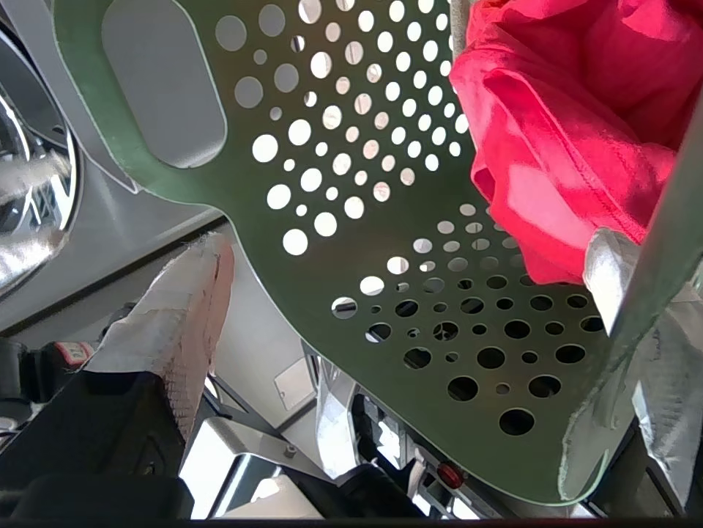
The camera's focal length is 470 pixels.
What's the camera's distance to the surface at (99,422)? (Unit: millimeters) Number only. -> 67
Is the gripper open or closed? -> The gripper is open, with its taped fingers spread well apart.
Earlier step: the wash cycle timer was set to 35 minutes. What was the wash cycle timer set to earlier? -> 35 minutes
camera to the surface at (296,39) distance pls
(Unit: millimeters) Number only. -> 328
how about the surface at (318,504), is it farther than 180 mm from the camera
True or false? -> True.
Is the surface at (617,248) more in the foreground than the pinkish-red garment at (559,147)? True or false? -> True.
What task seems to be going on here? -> The robot seems to be handling laundry, moving clothing into or out of a basket near a washing machine or dryer.
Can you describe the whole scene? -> A green plastic basket with round holes and a handle opening fills much of the view, with a bright pinkish-red cloth at the upper right. Gripper fingers wrapped in worn, pale tape reach in from the lower left and the right. Behind them are a grey surface, a shiny round door-like part at the left edge, and some metal and black equipment at the bottom.
